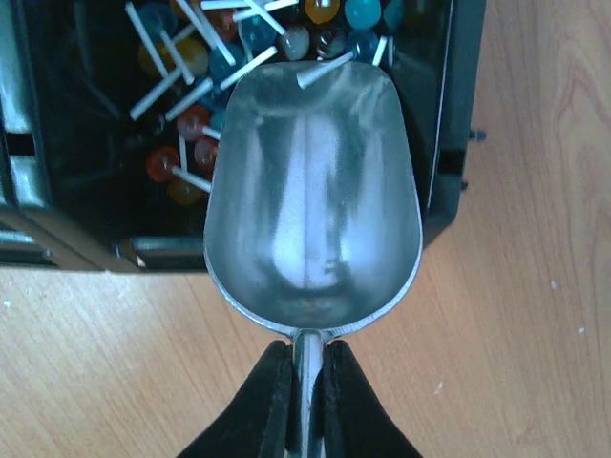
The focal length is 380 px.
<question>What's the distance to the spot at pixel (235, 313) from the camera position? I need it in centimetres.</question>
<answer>About 19.8 centimetres from the camera.</answer>
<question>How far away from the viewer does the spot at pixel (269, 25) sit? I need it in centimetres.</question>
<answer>The spot at pixel (269, 25) sits about 14.4 centimetres away.</answer>
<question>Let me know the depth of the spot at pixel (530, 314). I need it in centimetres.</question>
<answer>That's 20.5 centimetres.</answer>
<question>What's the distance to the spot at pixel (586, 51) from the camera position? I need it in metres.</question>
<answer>Depth: 0.167 metres.</answer>
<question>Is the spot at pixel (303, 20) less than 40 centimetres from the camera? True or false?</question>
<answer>True.</answer>
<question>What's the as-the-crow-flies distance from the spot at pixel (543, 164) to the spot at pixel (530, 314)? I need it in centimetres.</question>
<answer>About 8.3 centimetres.</answer>
